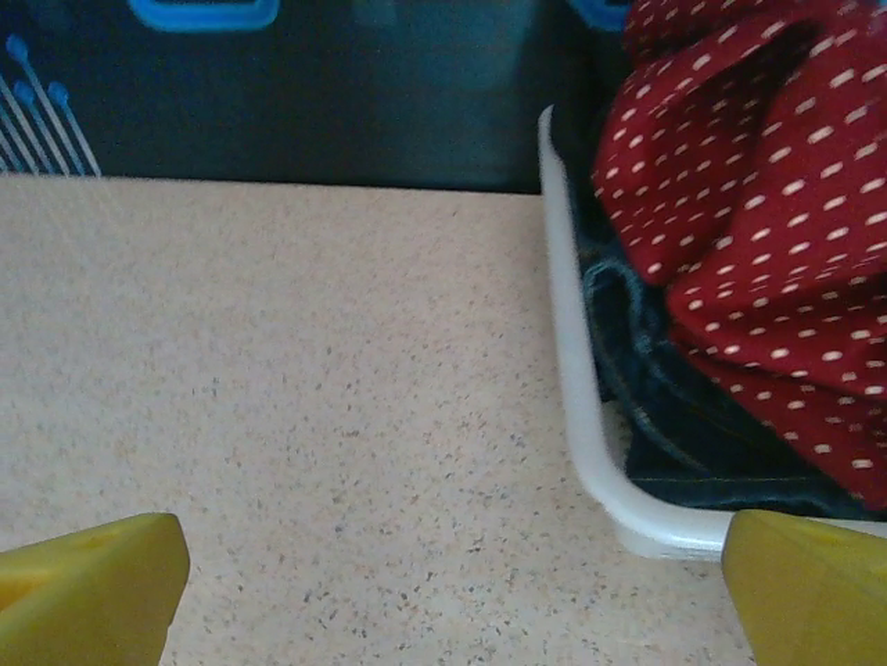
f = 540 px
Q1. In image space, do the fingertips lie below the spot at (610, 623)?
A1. no

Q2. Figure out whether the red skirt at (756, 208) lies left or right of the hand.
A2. right

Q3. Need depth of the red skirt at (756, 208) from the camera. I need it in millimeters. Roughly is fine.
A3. 195 mm

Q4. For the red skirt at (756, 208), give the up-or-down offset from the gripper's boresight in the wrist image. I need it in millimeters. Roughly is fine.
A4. 28 mm up

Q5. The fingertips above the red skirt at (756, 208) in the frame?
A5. no

